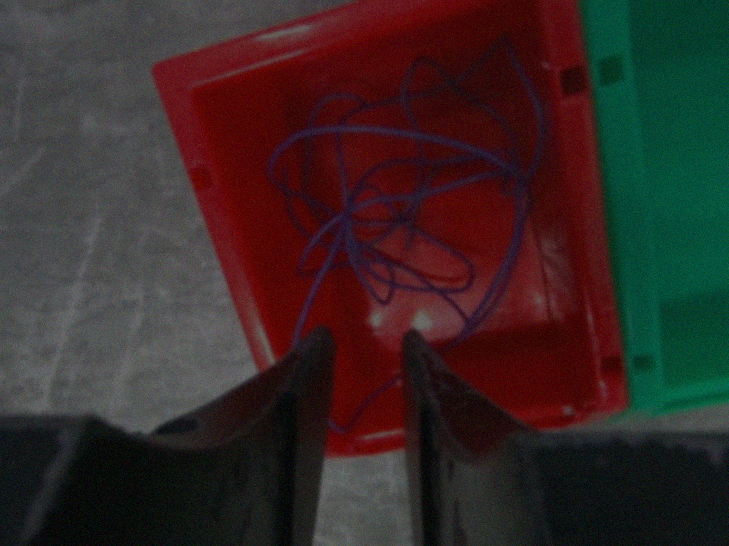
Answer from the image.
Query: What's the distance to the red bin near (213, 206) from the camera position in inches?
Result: The camera is 6.2 inches from the red bin near (213, 206).
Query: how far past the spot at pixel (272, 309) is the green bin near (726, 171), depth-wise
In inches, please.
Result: 1.1 inches farther.
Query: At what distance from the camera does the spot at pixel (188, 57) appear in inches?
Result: 5.6 inches or so.
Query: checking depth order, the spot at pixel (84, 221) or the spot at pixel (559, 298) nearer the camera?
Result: It looks like the spot at pixel (559, 298) is nearer.
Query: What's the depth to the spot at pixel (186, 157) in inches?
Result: Maybe 6.0 inches.
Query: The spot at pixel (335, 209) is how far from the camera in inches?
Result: 9.1 inches or so.
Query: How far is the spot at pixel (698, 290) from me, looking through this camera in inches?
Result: Depth: 8.5 inches.
